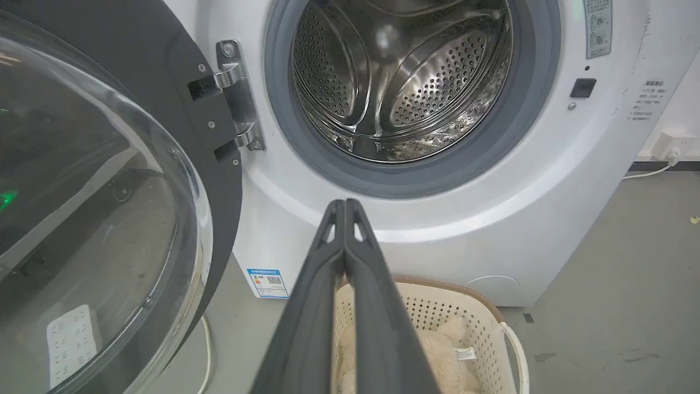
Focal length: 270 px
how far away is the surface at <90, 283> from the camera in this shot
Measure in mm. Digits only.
236

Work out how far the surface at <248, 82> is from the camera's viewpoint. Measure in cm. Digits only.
32

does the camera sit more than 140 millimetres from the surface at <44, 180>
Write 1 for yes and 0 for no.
1

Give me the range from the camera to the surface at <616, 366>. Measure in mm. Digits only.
469

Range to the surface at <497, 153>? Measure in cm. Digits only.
36

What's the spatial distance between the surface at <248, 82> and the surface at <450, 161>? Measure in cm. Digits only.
30

